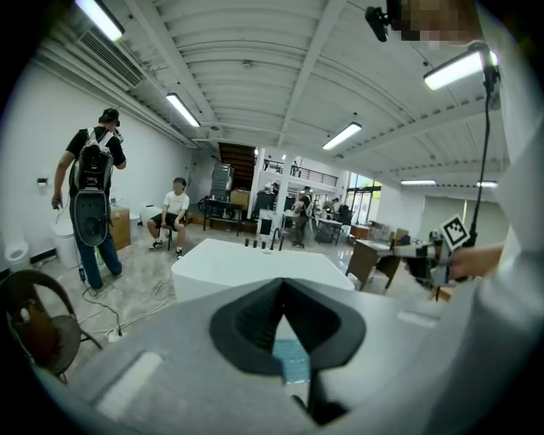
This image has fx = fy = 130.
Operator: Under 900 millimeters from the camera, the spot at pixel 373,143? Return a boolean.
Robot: False
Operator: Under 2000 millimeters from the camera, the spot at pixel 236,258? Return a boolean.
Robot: True
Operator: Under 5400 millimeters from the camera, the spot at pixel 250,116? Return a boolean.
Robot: True
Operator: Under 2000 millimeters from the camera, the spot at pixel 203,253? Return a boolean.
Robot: True
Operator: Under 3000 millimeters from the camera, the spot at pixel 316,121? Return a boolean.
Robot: True
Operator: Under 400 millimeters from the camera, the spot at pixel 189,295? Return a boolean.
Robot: False
